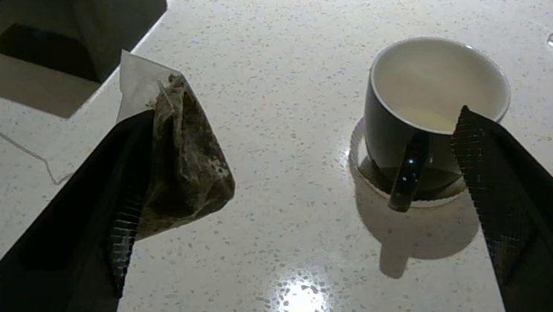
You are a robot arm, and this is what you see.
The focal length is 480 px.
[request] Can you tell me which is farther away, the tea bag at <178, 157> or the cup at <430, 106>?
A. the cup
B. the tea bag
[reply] A
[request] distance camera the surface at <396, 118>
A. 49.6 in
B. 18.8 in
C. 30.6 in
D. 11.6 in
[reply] D
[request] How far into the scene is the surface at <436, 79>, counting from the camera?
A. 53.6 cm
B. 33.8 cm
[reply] B
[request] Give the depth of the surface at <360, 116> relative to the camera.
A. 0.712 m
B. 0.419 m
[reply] B
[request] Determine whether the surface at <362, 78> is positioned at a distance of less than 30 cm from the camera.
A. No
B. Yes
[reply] A
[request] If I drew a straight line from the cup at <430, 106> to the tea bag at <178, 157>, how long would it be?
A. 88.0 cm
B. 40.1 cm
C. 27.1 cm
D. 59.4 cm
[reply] C
